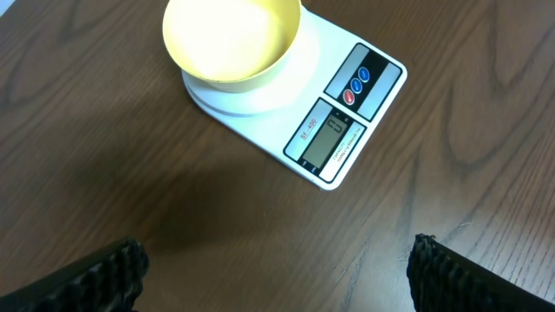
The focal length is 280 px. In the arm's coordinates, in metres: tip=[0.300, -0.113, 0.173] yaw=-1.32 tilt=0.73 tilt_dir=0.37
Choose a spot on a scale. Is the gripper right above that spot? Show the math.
Scale: at (309, 116)
Going straight down, the gripper lands at: (297, 242)
Error right in the image: about 0.013 m
Error up in the image: about 0.118 m
Image right, in the arm's axes = (cos(yaw), sin(yaw)) = (cos(-1.32), sin(-1.32)) = (0.248, -0.969)
Image up, in the arm's axes = (-sin(yaw), cos(yaw)) = (0.969, 0.248)
Move = error right * image right + error up * image up = 0.013 * (0.248, -0.969) + 0.118 * (0.969, 0.248) = (0.118, 0.017) m
New position = tip + move = (0.300, -0.113) + (0.118, 0.017) = (0.418, -0.096) m
Distance to move = sqrt(0.118^2 + 0.017^2) = 0.119 m
Lined up (within 0.02 m)? 0.119 >= 0.02, so no
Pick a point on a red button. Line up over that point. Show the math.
Red button: at (348, 94)
Going straight down, the gripper lands at: (297, 242)
Error right in the image: about 0.052 m
Error up in the image: about 0.141 m
Image right, in the arm's axes = (cos(yaw), sin(yaw)) = (cos(-1.32), sin(-1.32)) = (0.248, -0.969)
Image up, in the arm's axes = (-sin(yaw), cos(yaw)) = (0.969, 0.248)
Move = error right * image right + error up * image up = 0.052 * (0.248, -0.969) + 0.141 * (0.969, 0.248) = (0.150, -0.015) m
New position = tip + move = (0.300, -0.113) + (0.150, -0.015) = (0.450, -0.128) m
Distance to move = sqrt(0.150^2 + (-0.015)^2) = 0.151 m
Lined up before moving (within 0.02 m)? 0.151 >= 0.02, so no
